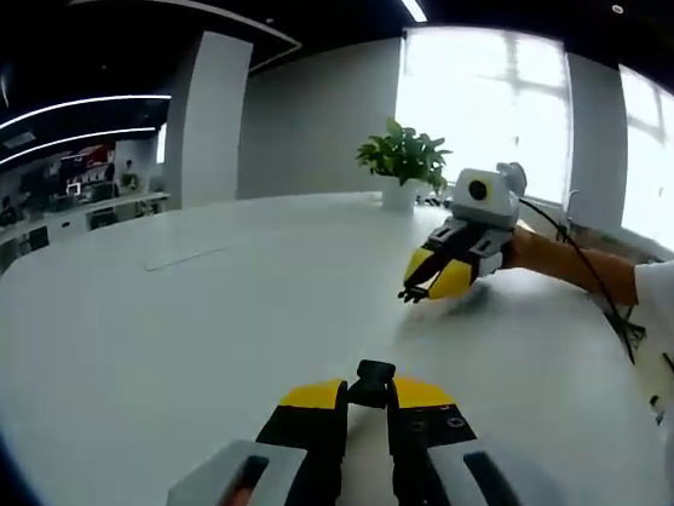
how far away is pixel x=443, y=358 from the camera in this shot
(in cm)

17.0

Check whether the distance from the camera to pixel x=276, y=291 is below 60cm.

Yep

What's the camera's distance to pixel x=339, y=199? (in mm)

1101

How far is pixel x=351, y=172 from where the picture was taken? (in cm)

261.3

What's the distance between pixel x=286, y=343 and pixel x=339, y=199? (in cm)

96.4

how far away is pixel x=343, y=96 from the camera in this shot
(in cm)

246.3

